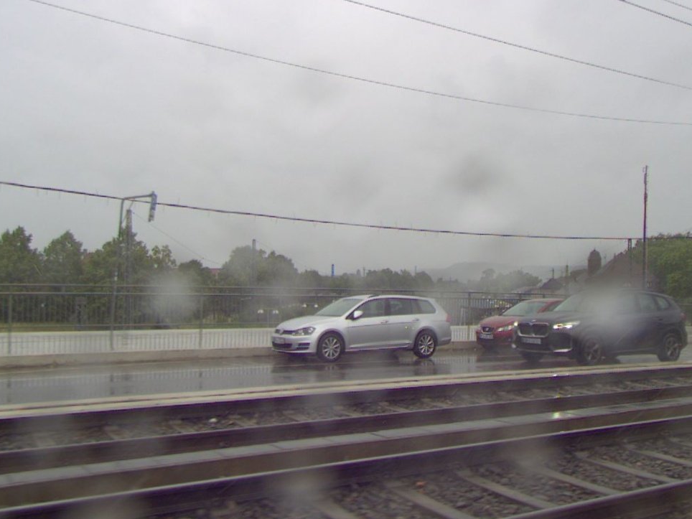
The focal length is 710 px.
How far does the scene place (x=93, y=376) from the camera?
14.7 meters

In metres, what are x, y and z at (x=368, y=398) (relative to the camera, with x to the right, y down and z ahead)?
(0.28, 1.66, 8.78)

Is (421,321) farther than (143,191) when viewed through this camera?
No

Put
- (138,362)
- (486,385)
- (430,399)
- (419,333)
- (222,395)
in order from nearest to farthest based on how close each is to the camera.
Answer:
(222,395) → (430,399) → (486,385) → (138,362) → (419,333)

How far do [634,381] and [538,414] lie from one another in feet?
14.9

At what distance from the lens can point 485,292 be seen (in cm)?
2667

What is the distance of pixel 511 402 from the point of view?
8176 mm

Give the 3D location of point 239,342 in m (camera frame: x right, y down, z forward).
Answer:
(-2.51, 1.90, 16.61)

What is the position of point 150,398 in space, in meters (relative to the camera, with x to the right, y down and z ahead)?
(-2.29, 1.56, 8.23)

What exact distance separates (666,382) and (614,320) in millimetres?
5757

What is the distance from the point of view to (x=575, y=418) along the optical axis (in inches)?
288

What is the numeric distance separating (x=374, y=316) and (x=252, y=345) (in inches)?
119

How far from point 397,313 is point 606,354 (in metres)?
4.66

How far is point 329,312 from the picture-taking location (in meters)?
15.8

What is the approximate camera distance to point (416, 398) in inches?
352

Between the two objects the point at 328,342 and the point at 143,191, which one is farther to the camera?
the point at 143,191

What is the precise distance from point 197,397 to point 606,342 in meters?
10.2

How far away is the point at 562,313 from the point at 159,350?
893 centimetres

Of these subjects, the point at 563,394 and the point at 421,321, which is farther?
the point at 421,321

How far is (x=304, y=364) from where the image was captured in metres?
15.4

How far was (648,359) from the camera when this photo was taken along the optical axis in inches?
524

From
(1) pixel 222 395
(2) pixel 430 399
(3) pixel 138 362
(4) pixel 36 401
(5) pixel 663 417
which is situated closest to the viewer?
(5) pixel 663 417

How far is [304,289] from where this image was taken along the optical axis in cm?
2259
